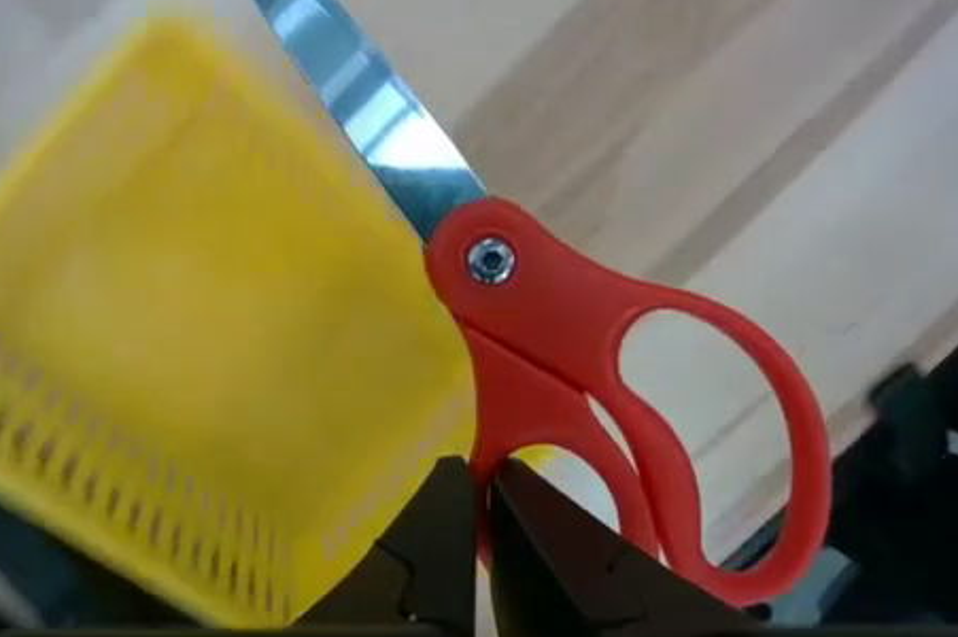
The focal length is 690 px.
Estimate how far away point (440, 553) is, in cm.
7.2
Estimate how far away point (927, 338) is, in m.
0.305
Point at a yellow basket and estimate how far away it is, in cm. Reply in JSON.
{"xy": [160, 351], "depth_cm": 21.5}
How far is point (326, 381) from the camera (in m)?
0.235
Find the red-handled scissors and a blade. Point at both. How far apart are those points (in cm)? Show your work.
Red-handled scissors: pixel (542, 308), depth ≈ 10.1 cm
Blade: pixel (415, 162), depth ≈ 9.9 cm
Difference across the image ≈ 2.8 cm
Depth difference = 10.1 - 9.9 = 0.2 cm
Straight-line distance = √(difference across the image² + depth difference²) = √(2.8² + 0.2²) = 2.8 cm
